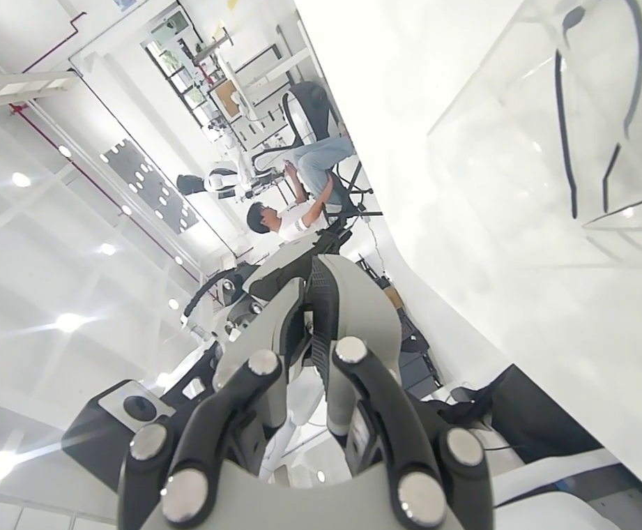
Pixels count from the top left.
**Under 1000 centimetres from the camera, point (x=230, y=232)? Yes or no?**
Yes

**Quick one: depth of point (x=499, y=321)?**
34.1 centimetres

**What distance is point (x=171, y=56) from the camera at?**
485.7 centimetres

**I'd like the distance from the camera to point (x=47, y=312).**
374.7 centimetres

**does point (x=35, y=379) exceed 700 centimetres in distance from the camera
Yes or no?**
No

